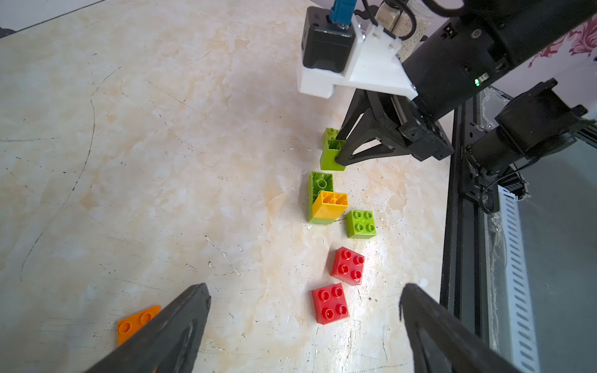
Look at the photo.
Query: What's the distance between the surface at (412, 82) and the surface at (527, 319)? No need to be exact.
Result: It comes to 36 cm.
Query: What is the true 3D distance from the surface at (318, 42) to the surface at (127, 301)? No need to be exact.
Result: Looks like 27 cm.
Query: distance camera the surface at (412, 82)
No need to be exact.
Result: That's 17 cm.
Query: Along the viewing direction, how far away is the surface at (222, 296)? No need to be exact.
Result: Approximately 22 cm.
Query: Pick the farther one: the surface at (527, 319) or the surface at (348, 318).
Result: I think the surface at (527, 319).
